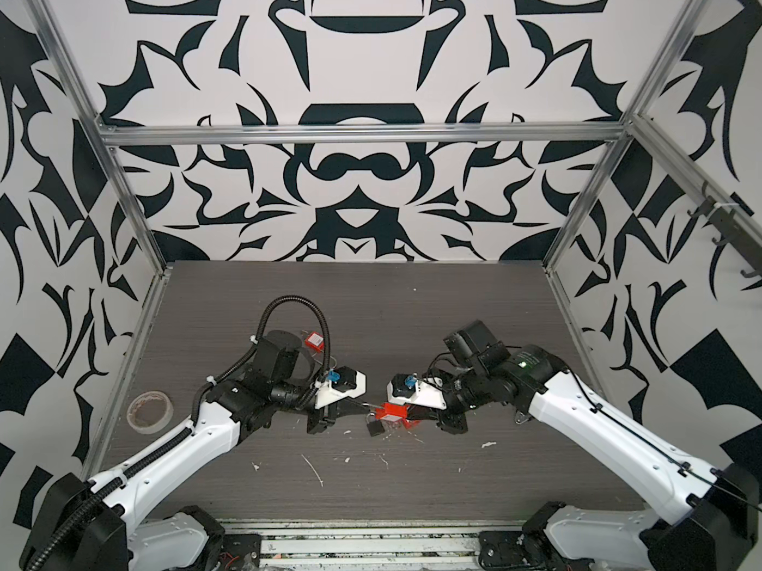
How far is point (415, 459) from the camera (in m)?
0.879
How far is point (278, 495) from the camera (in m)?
0.830
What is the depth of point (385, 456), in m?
0.879
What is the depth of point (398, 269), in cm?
126.0
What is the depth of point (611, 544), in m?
0.534
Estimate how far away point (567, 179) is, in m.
1.076
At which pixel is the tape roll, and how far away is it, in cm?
(169, 409), 92.7 cm
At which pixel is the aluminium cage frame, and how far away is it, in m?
(625, 129), 0.939 m
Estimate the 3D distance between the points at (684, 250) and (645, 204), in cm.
15.7
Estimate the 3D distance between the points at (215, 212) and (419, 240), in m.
0.598
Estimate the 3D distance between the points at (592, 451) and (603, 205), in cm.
81.8
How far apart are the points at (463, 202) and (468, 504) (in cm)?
75.8
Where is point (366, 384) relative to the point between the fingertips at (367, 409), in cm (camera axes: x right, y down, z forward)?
-0.7, -6.1, -8.9
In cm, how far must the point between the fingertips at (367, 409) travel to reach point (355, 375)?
12.4
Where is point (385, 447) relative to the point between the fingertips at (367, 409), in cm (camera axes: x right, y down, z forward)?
5.0, 12.3, 16.3
